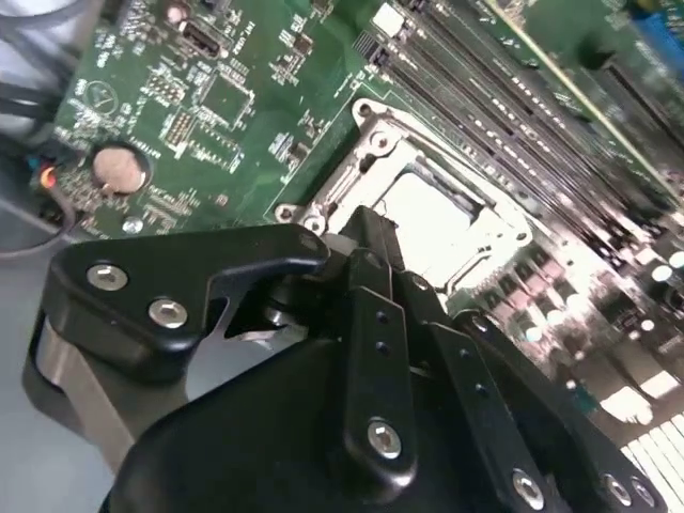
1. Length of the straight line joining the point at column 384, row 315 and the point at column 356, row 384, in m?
Looks like 0.025m.
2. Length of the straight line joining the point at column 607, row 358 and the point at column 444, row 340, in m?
Looks like 0.187m.
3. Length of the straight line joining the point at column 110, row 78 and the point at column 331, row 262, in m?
Looks like 0.119m.
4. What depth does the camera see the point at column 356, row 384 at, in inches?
Around 2.8in.
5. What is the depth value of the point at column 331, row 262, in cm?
Its depth is about 11.9cm.
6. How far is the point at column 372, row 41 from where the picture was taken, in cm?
Estimated at 14.0cm.
